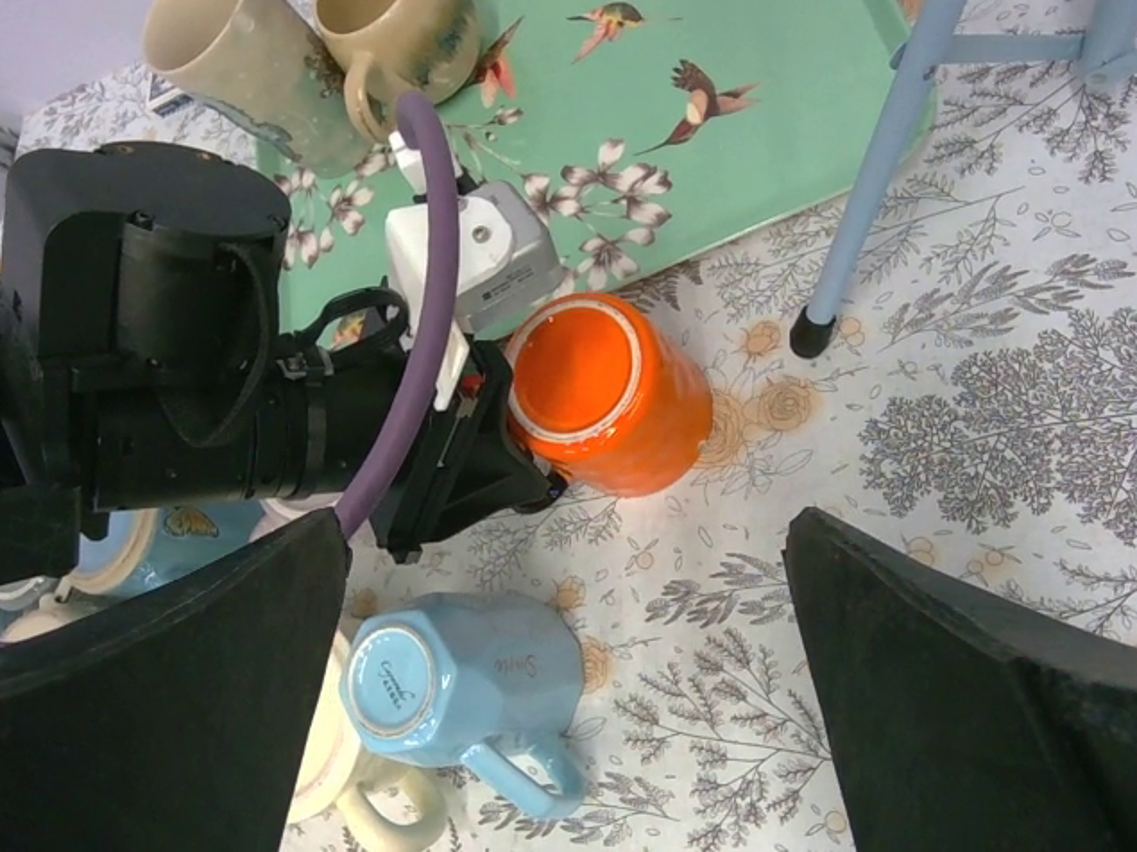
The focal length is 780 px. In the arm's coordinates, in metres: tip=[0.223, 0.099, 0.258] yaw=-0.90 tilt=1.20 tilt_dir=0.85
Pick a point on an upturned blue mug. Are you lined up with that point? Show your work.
Upturned blue mug: pixel (466, 682)
Where the gripper would land if lowered straight down: (799, 605)
Offset right in the image: about -0.121 m
Offset up in the image: about -0.034 m
Image right, in the arm's axes = (cos(yaw), sin(yaw)) = (cos(-0.90), sin(-0.90)) = (0.622, -0.783)
Image up, in the arm's axes = (-sin(yaw), cos(yaw)) = (0.783, 0.622)
Move = offset right * image right + offset up * image up = -0.121 * (0.622, -0.783) + (-0.034) * (0.783, 0.622) = (-0.102, 0.074) m
Target = tip + move = (0.223, 0.099) + (-0.102, 0.074) = (0.121, 0.173) m
Distance to move = sqrt((-0.102)^2 + 0.074^2) = 0.126 m
Lined up (within 0.02 m)? 0.126 >= 0.02, so no
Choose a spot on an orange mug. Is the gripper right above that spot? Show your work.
Orange mug: pixel (607, 389)
Where the gripper would land if lowered straight down: (799, 605)
Offset right in the image: about -0.062 m
Offset up in the image: about 0.093 m
Image right, in the arm's axes = (cos(yaw), sin(yaw)) = (cos(-0.90), sin(-0.90)) = (0.622, -0.783)
Image up, in the arm's axes = (-sin(yaw), cos(yaw)) = (0.783, 0.622)
Move = offset right * image right + offset up * image up = -0.062 * (0.622, -0.783) + 0.093 * (0.783, 0.622) = (0.034, 0.106) m
Target = tip + move = (0.223, 0.099) + (0.034, 0.106) = (0.257, 0.205) m
Distance to move = sqrt(0.034^2 + 0.106^2) = 0.111 m
Lined up (within 0.02 m)? 0.111 >= 0.02, so no
